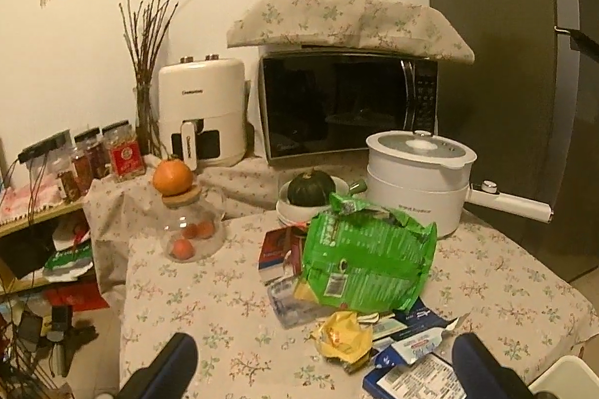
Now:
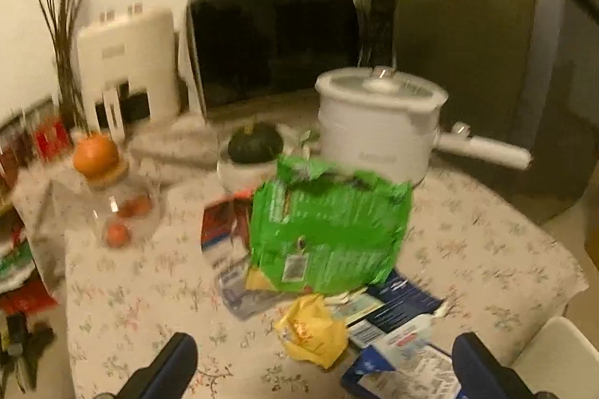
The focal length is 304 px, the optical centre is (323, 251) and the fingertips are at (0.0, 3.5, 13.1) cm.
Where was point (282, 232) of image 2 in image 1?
[328, 254]
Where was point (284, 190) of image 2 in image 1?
[334, 220]
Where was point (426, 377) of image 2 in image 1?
[436, 385]
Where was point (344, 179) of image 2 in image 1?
[382, 216]
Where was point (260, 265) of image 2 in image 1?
[308, 279]
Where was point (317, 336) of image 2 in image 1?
[347, 343]
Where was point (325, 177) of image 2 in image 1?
[367, 212]
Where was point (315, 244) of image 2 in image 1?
[354, 267]
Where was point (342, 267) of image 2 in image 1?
[374, 290]
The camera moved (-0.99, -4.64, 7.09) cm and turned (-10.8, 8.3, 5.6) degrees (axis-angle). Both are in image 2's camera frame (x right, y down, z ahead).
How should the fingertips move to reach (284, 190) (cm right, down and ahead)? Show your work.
Same point in image 1: (334, 220)
Lens distortion: small
With the camera's turn undone = (334, 220) rotated by (10.8, -8.3, -5.6) degrees = (283, 161)
Shift in y = 161 − 190 = -29 px
Pixels from centre = 161 − 251 = -90 px
Depth = (focal length × move down − pixels from centre × move ahead) / shift = (304 × (-4.64) − (-90) × 7.09) / (-29) = (-1410.56 − (-638.1)) / (-29) = -772.46 / (-29) = 26.6 cm
Right of the camera ≈ -3.5 cm
Down from the camera ≈ -5.5 cm
Offset = (right, down, depth) − fingertips = (-3.5, -5.5, 26.6) − (0.0, 3.5, 13.1) = (-3.5, -9.0, 13.5) cm
Between the fingers? no
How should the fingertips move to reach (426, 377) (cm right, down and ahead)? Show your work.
Same point in image 1: (436, 385)
Lens distortion: large, but it mostly cancels out here
With the camera's turn undone = (436, 385) rotated by (10.8, -8.3, -5.6) degrees = (392, 309)
Shift in y = 309 − 377 = -68 px
Pixels from centre = 309 − 251 = 58 px
Depth = (focal length × move down − pixels from centre × move ahead) / shift = (304 × (-4.64) − 58 × 7.09) / (-68) = (-1410.56 − 411.22) / (-68) = -1821.78 / (-68) = 26.8 cm
Right of the camera ≈ 10.1 cm
Down from the camera ≈ 12.4 cm
Offset = (right, down, depth) − fingertips = (10.1, 12.4, 26.8) − (0.0, 3.5, 13.1) = (10.1, 8.9, 13.7) cm
Between the fingers? no
